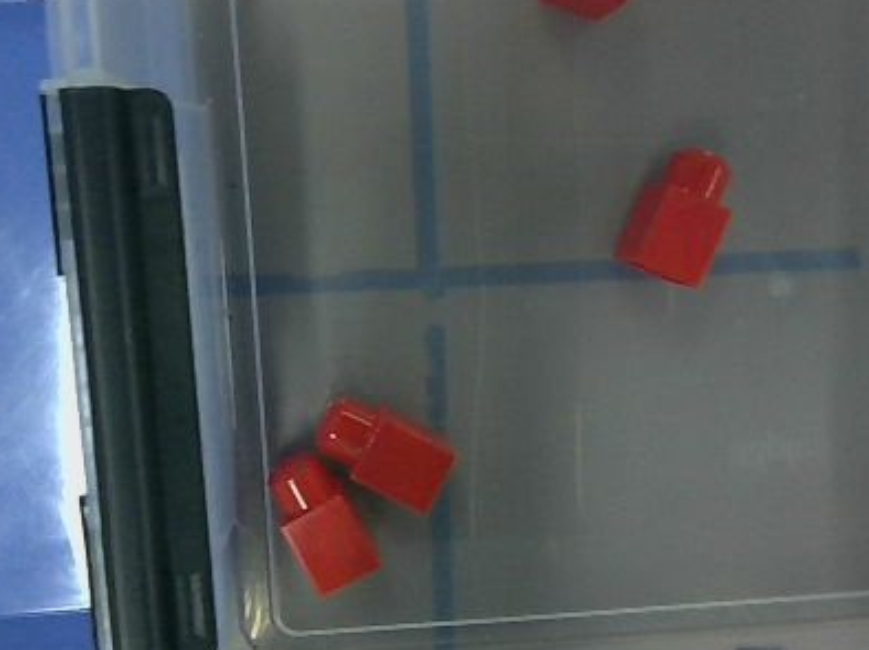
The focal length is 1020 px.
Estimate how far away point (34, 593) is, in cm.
47.1
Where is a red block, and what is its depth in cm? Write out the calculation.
Pixel: (398, 459)
Opposite edges: (323, 421), (442, 480)
Size in the image = sqrt((442 - 323)**2 + (480 - 421)**2) = 133 px
Physical size ~ 5.6 cm
Distance from the camera = focal length * physical size / size in the image = 1020 * 5.6 / 133 = 42.9 cm
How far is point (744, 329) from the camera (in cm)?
47.2
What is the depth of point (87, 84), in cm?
28.4
